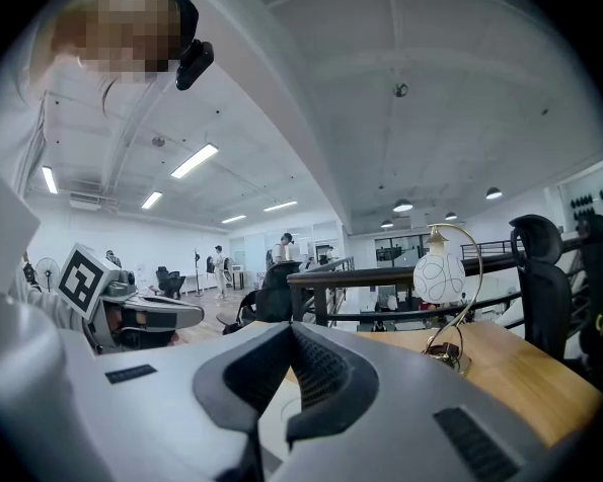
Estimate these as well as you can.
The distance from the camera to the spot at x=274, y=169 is 4.0 m.
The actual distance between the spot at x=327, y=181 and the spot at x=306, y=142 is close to 0.9 m.
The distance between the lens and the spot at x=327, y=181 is 2.1 m.
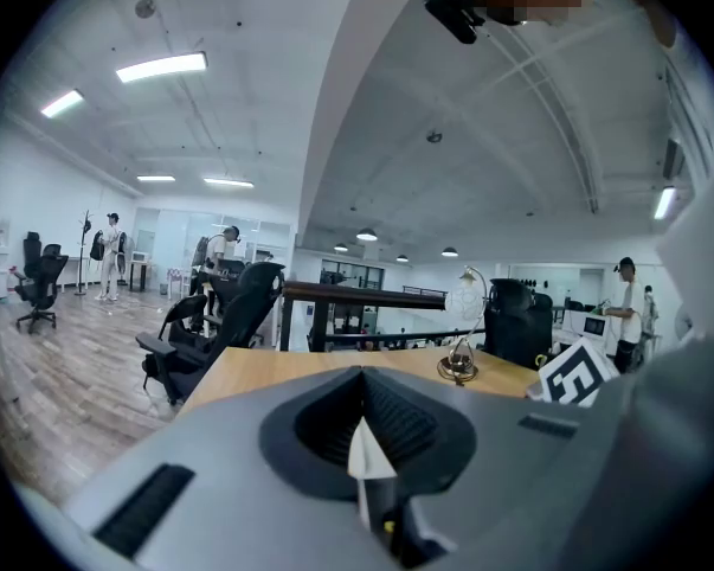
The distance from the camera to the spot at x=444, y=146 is 2.3 m.
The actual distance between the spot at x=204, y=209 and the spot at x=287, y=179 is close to 2.5 m.
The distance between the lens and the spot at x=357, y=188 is 4.1 m.
